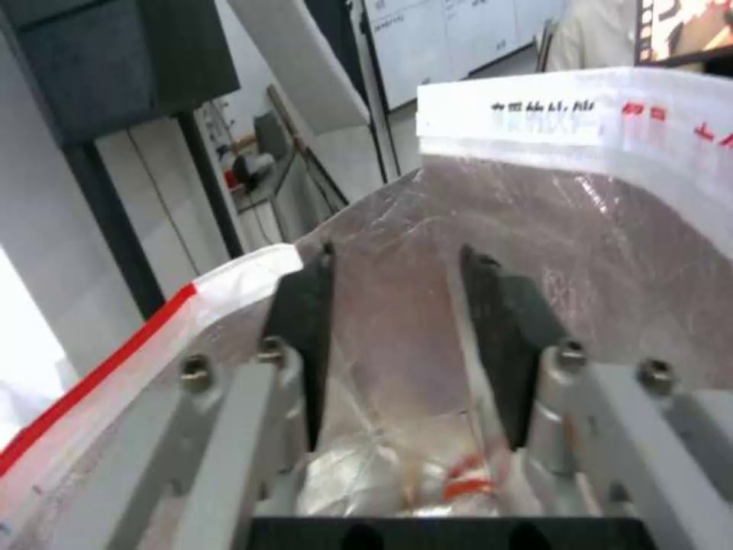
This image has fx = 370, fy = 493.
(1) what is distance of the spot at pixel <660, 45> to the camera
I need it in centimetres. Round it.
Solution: about 89 cm
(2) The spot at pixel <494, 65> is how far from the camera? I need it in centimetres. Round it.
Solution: about 274 cm
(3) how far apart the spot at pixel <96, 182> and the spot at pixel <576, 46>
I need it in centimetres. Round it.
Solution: about 174 cm
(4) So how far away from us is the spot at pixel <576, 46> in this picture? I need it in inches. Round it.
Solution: about 61 in
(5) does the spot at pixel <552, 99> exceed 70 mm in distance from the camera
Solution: yes
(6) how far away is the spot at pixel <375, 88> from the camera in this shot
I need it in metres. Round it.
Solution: about 2.66 m
